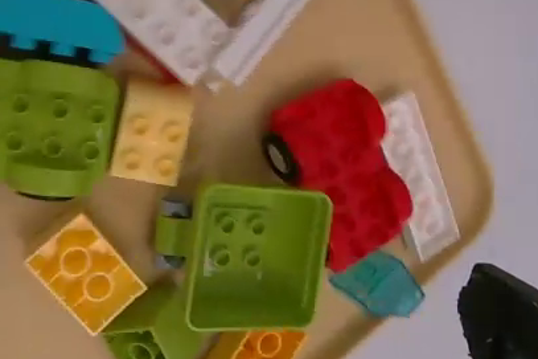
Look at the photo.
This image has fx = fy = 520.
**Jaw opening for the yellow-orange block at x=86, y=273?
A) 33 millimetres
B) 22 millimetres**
A

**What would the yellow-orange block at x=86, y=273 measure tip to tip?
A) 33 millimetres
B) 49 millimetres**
B

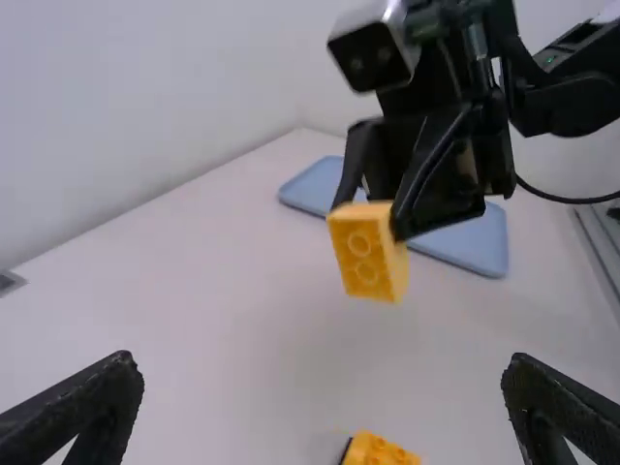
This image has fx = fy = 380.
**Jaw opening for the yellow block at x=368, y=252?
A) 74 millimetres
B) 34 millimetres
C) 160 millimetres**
B

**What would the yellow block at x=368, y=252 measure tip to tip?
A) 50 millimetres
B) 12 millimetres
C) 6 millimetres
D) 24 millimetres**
A

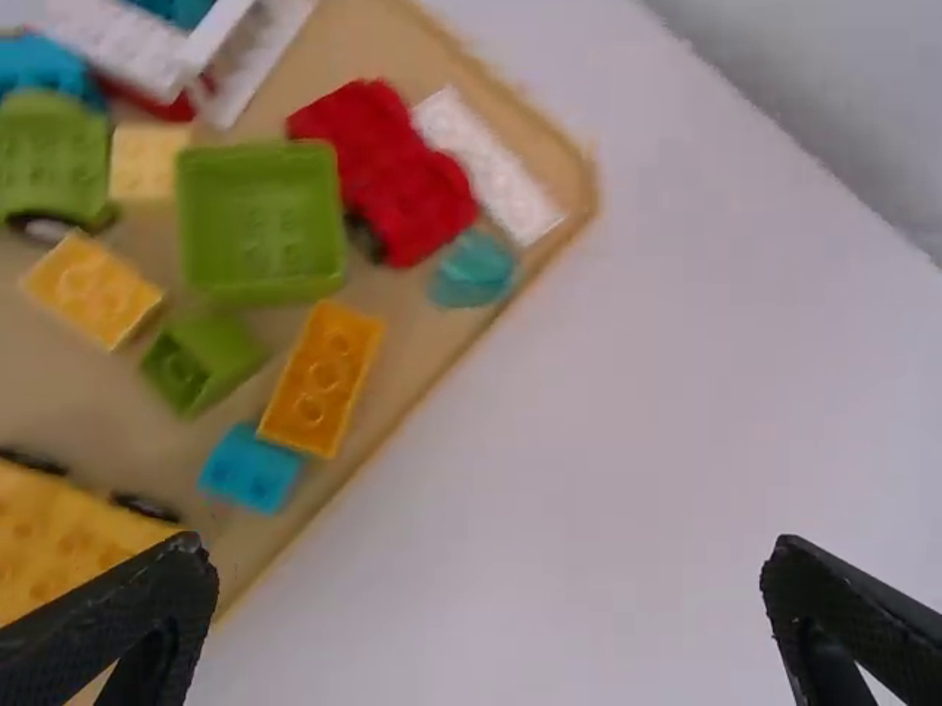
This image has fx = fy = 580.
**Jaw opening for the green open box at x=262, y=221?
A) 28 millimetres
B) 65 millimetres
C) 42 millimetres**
B

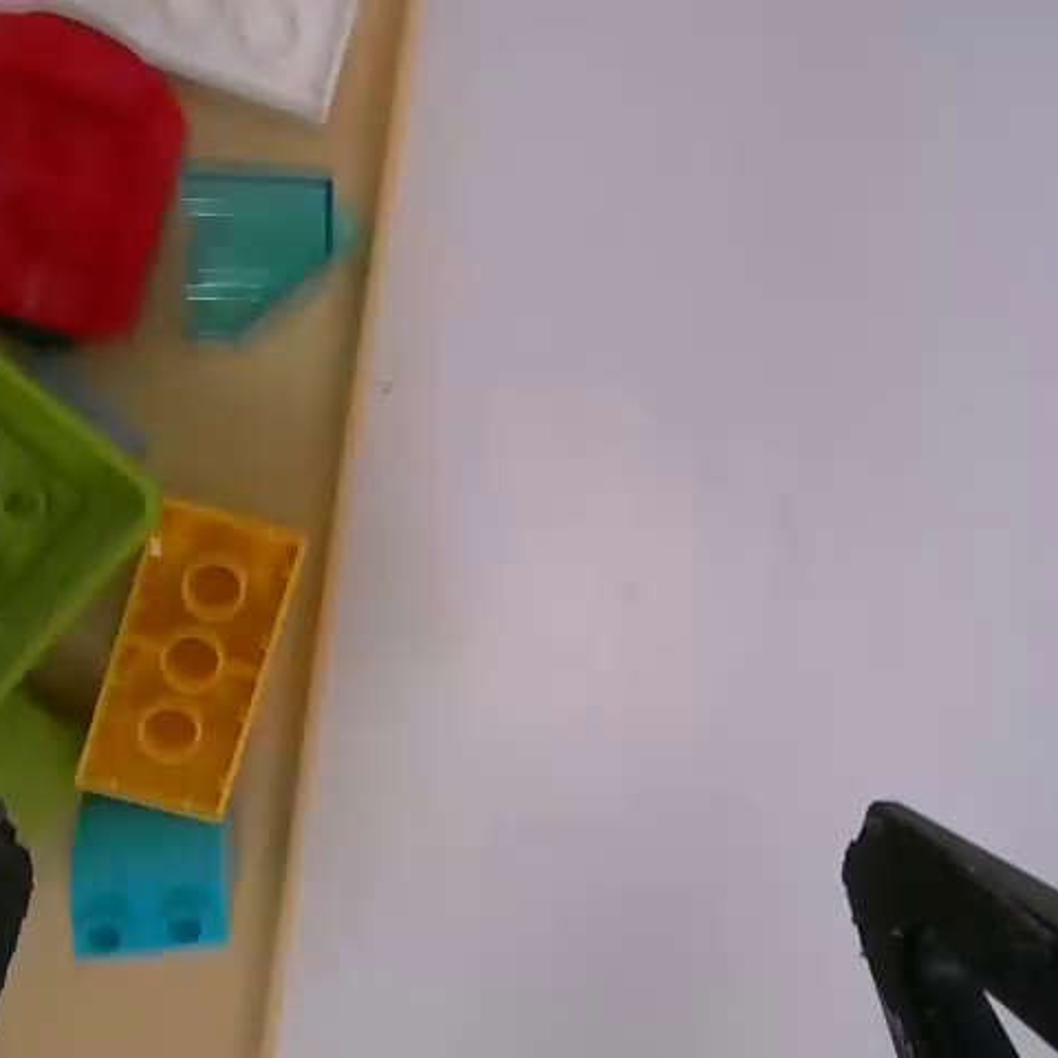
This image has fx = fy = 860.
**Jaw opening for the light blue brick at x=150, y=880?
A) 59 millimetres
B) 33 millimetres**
B

